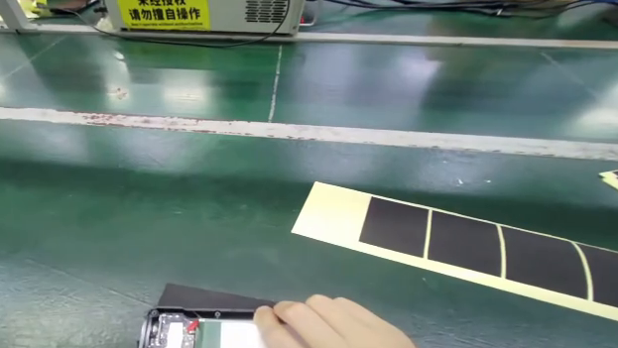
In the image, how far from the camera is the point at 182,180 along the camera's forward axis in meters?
0.348

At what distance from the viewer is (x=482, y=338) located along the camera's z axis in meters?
0.279

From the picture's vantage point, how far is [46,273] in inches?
8.76

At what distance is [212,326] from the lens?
0.189 m

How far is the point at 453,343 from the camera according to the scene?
0.269 m

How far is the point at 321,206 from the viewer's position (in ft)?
1.185

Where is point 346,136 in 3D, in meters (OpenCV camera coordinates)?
(0.045, -0.067, 0.483)

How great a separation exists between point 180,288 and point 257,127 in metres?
0.316

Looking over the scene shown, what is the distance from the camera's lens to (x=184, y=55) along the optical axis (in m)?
0.801

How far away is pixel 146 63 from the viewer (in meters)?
0.806

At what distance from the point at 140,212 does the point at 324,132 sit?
0.298 meters

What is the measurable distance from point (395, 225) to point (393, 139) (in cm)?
19.3

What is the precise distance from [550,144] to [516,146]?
0.166 feet

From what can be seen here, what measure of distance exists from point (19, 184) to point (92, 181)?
0.092 m

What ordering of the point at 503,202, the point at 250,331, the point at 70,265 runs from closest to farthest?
the point at 250,331 < the point at 70,265 < the point at 503,202

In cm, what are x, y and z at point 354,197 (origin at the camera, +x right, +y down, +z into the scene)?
(4.7, 3.7, 38.3)

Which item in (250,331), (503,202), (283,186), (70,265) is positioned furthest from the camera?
(503,202)

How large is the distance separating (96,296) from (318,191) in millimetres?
275

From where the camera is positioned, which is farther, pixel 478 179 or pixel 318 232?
pixel 478 179

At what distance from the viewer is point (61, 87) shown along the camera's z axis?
3.285 ft

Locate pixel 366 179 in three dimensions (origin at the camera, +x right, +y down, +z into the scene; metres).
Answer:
(0.064, 0.011, 0.410)

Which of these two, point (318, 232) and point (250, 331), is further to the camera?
point (318, 232)

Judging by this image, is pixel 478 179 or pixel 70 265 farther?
pixel 478 179
